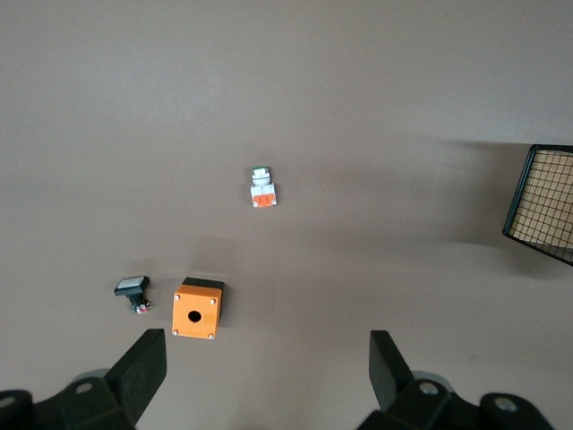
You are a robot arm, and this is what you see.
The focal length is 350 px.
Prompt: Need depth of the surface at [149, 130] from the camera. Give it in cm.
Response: Estimated at 55.4 centimetres.

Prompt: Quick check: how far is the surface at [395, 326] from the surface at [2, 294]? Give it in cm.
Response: Straight line: 71.7 centimetres.

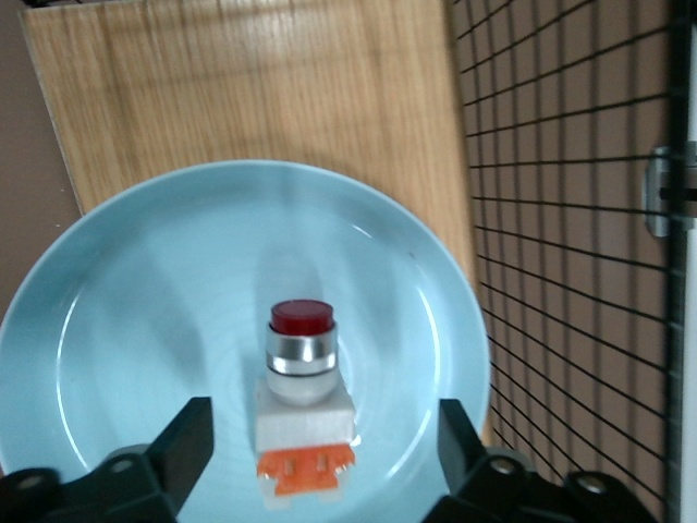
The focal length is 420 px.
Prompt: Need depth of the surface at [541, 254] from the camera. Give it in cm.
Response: Estimated at 14.5 centimetres.

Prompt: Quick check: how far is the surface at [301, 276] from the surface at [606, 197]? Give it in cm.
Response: Straight line: 11.0 centimetres.

